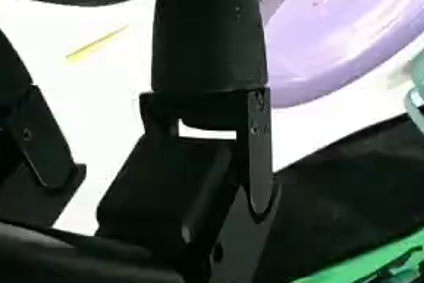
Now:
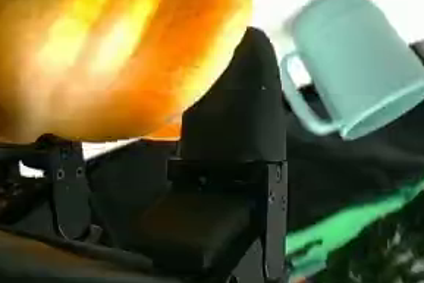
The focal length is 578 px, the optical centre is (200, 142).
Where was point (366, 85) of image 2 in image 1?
out of view
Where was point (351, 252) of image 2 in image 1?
out of view
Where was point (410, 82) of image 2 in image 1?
out of view
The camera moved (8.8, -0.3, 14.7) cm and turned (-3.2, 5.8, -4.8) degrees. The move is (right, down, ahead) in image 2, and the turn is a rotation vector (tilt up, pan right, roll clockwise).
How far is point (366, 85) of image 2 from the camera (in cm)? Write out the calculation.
Match in image 1: out of view, so can't triangulate
Estimated depth ≈ 39.8 cm
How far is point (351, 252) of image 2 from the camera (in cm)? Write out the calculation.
Match in image 1: out of view, so can't triangulate
Estimated depth ≈ 405.5 cm
